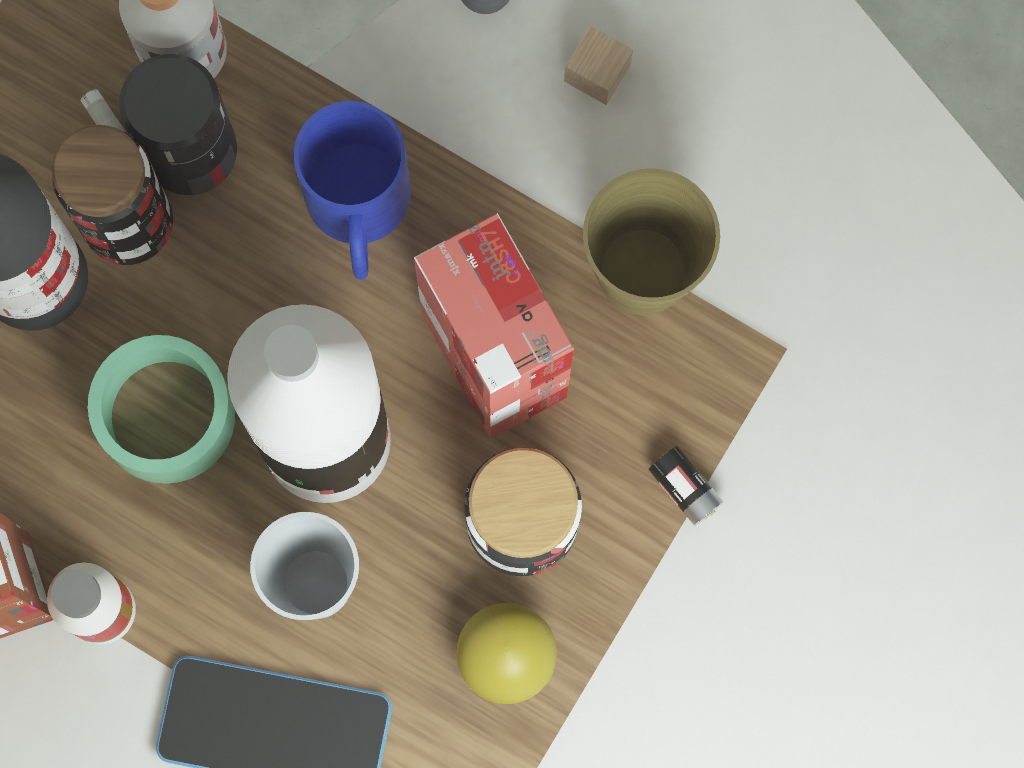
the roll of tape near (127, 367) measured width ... 9 cm
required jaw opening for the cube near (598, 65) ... 4 cm
